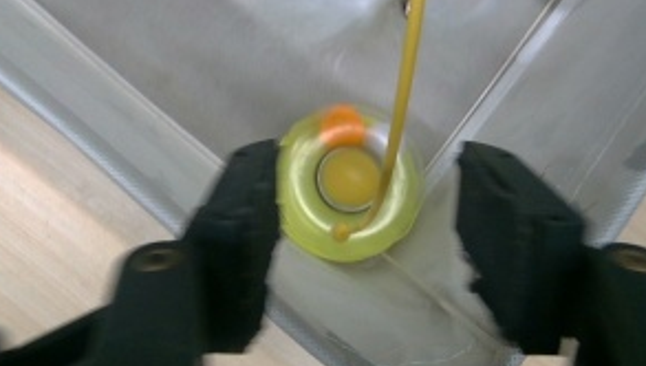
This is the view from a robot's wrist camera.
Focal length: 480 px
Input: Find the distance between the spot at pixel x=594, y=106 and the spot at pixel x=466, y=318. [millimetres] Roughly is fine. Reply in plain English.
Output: The actual distance between the spot at pixel x=594, y=106 and the spot at pixel x=466, y=318 is close to 92mm.
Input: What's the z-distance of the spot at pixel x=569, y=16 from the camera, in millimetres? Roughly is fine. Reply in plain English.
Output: The camera depth at the spot at pixel x=569, y=16 is 298mm.
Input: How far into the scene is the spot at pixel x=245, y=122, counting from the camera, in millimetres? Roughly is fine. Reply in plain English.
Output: The distance from the camera to the spot at pixel x=245, y=122 is 315mm.
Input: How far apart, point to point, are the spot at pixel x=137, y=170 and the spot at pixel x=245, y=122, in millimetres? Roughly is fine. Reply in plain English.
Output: The straight-line distance between the spot at pixel x=137, y=170 and the spot at pixel x=245, y=122 is 191mm.
